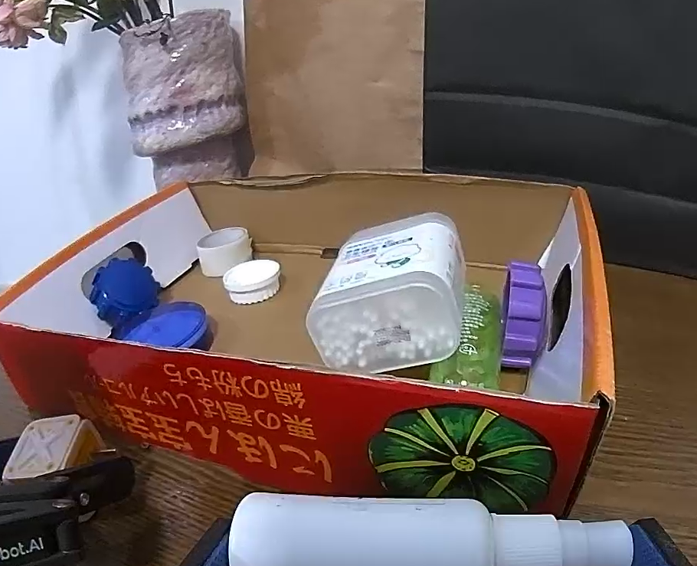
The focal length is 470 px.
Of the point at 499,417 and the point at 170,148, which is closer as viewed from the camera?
the point at 499,417

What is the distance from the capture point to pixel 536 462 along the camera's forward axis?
119mm

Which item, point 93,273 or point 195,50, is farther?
point 195,50

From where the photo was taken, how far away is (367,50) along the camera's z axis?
392mm

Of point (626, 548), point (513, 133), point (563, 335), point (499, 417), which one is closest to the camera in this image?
point (626, 548)

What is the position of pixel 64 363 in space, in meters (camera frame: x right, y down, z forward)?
(-0.135, 0.029, 0.191)

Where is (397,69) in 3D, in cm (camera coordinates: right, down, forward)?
(3.5, -19.2, 38.8)

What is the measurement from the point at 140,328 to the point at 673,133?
1.279 feet

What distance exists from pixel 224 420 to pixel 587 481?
0.144 meters

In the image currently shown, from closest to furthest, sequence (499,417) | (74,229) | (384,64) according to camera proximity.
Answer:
(499,417) → (384,64) → (74,229)

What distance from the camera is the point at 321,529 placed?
89 millimetres

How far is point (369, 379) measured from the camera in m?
0.128

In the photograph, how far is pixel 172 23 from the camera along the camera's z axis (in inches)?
15.56

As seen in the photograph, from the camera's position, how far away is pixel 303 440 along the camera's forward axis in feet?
0.493

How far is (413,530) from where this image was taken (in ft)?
0.283

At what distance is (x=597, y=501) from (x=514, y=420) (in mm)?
78

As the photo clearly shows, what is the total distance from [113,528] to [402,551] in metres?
0.149

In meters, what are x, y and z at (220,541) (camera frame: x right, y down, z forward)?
(-0.031, 0.055, 0.091)

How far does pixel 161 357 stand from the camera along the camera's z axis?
156mm

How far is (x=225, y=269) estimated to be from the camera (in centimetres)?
36.7

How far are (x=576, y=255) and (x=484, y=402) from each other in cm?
13.3

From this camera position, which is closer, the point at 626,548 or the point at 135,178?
the point at 626,548

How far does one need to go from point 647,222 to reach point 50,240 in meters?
0.966
